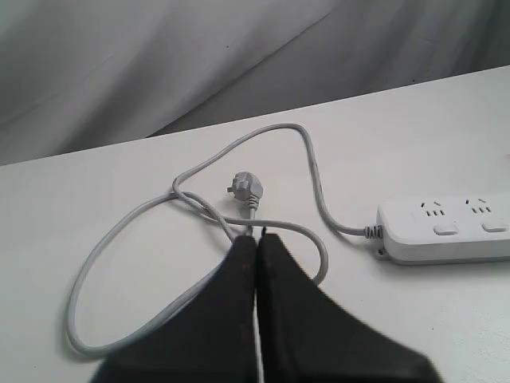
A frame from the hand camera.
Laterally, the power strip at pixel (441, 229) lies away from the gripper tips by 16.5 centimetres to the right.
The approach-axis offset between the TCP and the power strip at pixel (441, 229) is 20.9 centimetres.
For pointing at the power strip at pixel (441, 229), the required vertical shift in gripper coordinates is down.
